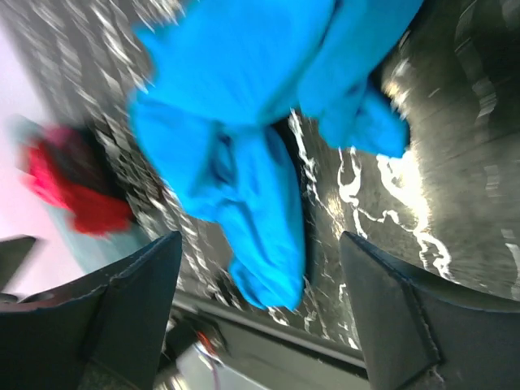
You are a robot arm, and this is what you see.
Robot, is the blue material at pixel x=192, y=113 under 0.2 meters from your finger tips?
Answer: Yes
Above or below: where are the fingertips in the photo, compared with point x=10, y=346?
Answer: Above
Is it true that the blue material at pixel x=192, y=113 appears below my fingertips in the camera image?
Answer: No
